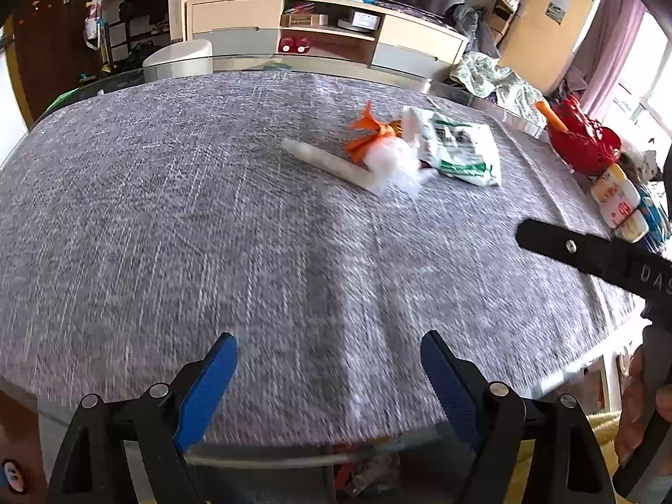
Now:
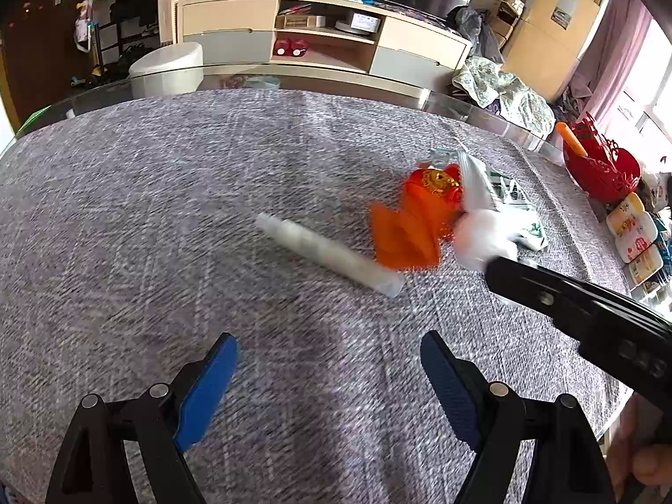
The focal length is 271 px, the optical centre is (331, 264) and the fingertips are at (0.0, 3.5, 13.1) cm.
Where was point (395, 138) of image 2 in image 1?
[385, 106]
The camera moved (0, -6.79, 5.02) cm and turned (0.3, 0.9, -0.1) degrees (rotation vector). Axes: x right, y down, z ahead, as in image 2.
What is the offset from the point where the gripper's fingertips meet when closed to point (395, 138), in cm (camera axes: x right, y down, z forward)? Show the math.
Same point in image 1: (385, 106)
Lens distortion: too large to triangulate
Depth ≈ 23.6 cm
Right of the camera ≈ 6.1 cm
Down from the camera ≈ -12.1 cm
Offset = (right, down, depth) - fingertips = (6.1, -12.1, 23.6) - (0.0, 3.5, 13.1) = (6.1, -15.6, 10.5) cm
Would closing now pinch that exact spot? no
